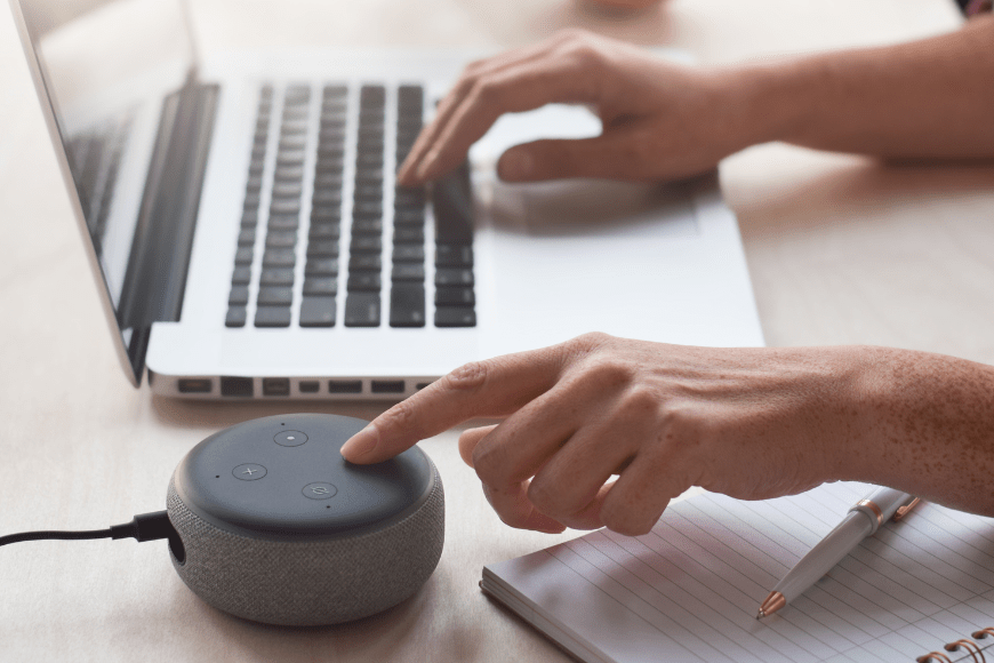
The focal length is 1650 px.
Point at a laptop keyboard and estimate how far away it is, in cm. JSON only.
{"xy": [349, 218], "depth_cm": 98.3}
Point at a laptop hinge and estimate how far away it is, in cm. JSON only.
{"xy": [168, 215], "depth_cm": 97.0}
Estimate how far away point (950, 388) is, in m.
0.80
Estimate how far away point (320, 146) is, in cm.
105.9
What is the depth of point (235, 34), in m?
1.27
